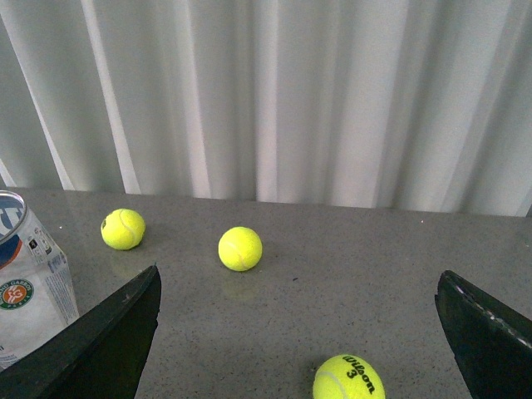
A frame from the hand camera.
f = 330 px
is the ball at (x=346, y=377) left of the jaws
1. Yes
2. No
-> 2
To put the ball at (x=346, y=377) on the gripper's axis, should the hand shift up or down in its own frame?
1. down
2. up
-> 1
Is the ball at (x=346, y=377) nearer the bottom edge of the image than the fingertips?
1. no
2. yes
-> 2
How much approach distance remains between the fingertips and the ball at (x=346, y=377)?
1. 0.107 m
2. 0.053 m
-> 1
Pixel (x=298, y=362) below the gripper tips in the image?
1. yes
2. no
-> 1
